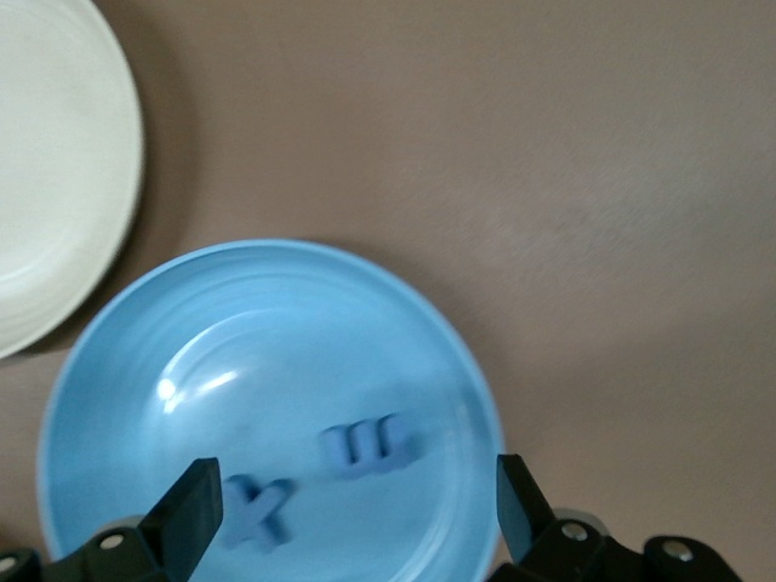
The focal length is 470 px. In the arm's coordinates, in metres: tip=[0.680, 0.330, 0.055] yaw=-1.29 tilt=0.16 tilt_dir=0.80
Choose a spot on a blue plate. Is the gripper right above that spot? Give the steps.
Blue plate: pixel (147, 365)
Where the gripper would land: (374, 426)
Offset right in the picture ≈ -0.106 m
Offset up in the picture ≈ 0.029 m
Picture right, in the arm's axes = (cos(yaw), sin(yaw)) = (cos(-1.29), sin(-1.29)) = (0.277, -0.961)
Picture up, in the arm's axes = (-sin(yaw), cos(yaw)) = (0.961, 0.277)
Move = offset right · picture right + offset up · picture up = -0.106 · (0.277, -0.961) + 0.029 · (0.961, 0.277) = (-0.001, 0.110) m
New position = tip + move = (0.680, 0.330) + (-0.001, 0.110) = (0.679, 0.440) m
Length of the move = √((-0.001)² + 0.110²) = 0.110 m
Lined up (within 0.02 m)? 0.110 ≥ 0.02, so no
